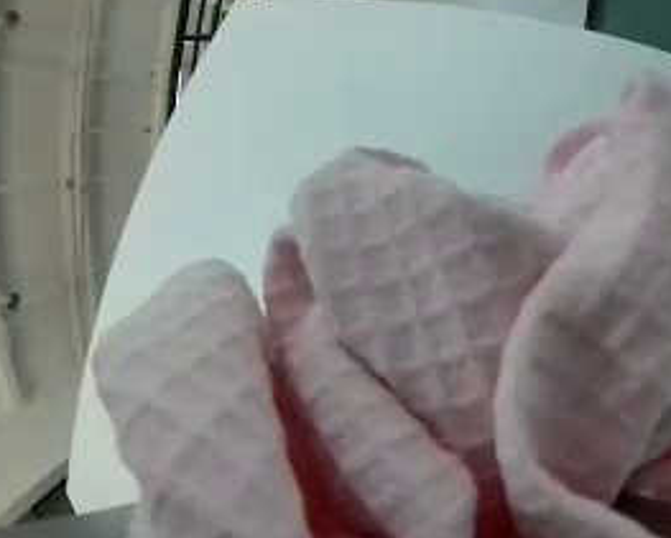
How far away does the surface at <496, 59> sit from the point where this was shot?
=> I'd say 114.1cm.
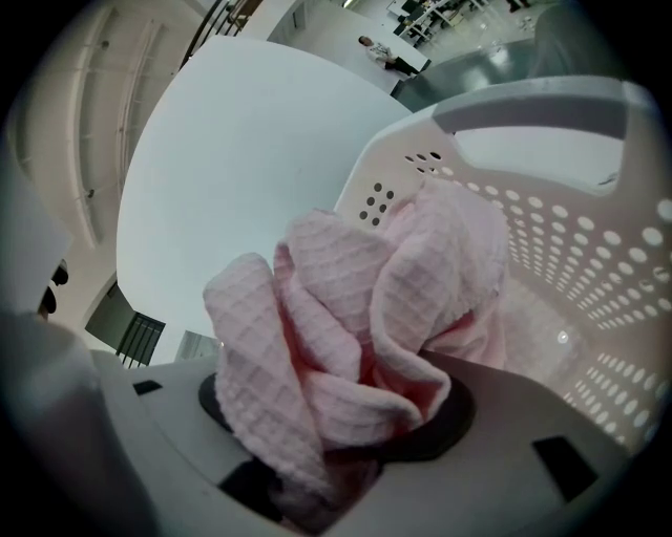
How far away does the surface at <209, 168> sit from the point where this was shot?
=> I'd say 86.5cm.
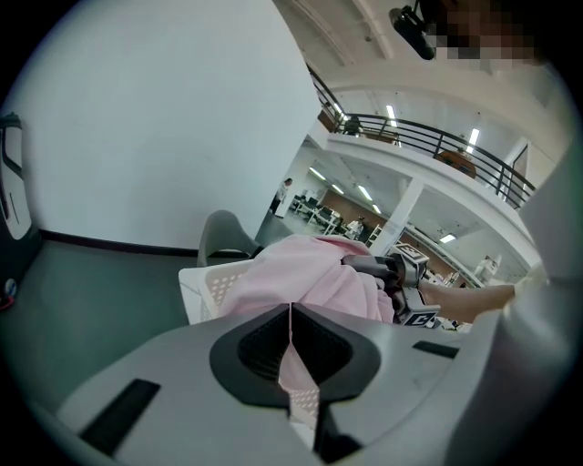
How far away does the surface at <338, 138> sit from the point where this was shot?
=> I'd say 286.0cm.
